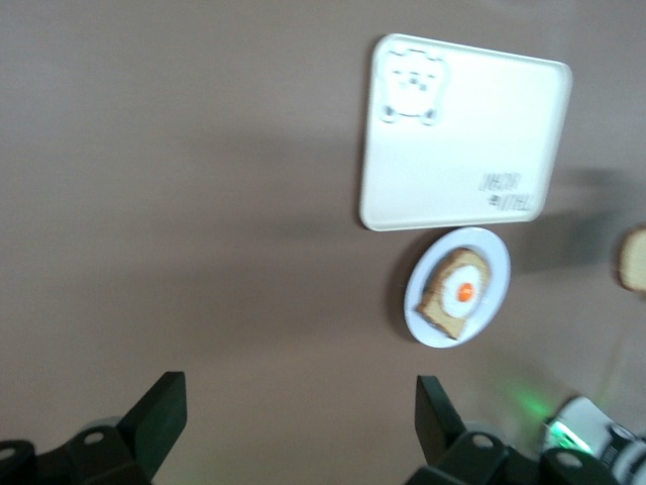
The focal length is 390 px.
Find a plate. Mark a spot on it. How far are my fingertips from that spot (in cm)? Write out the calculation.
Where the fingertips would meet: at (301, 394), depth: about 16.4 cm
Plate: at (495, 303), depth: about 71.5 cm
Forward = object depth - fingertip depth = 71.5 - 16.4 = 55.1 cm
Right of the fingertips: about 32.0 cm
Down from the fingertips: about 4.2 cm
Straight-line distance = sqrt(forward^2 + right^2 + down^2) = sqrt(55.1^2 + 32.0^2 + 4.2^2) = 63.9 cm
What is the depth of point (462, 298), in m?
0.65
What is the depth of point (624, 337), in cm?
101.1
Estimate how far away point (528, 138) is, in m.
0.66
